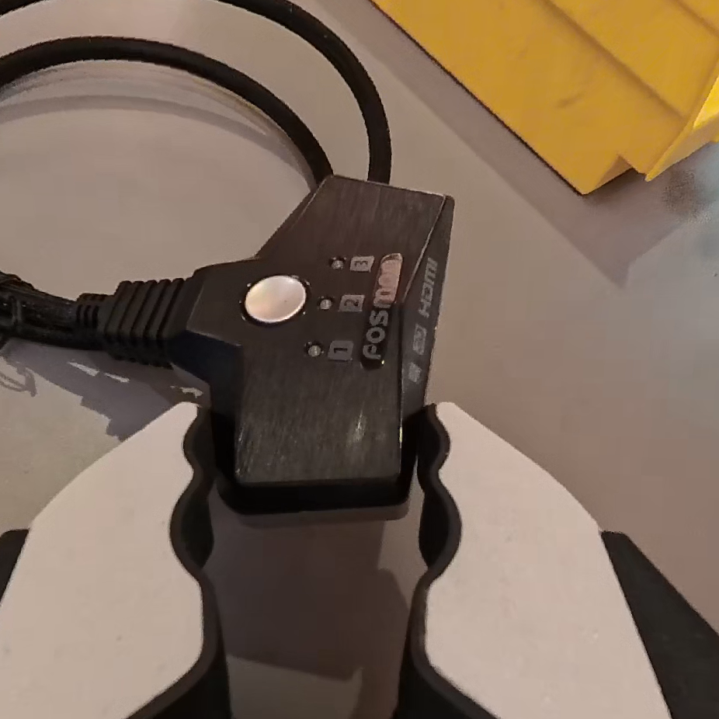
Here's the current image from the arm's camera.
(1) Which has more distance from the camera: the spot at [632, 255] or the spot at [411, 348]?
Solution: the spot at [632, 255]
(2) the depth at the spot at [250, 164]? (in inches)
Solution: approximately 9.9 inches
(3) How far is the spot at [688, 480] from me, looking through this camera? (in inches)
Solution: approximately 9.0 inches
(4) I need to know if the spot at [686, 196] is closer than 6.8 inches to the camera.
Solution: no
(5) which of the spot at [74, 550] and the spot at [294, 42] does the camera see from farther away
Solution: the spot at [294, 42]
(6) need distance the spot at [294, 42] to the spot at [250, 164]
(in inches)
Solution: approximately 3.4 inches
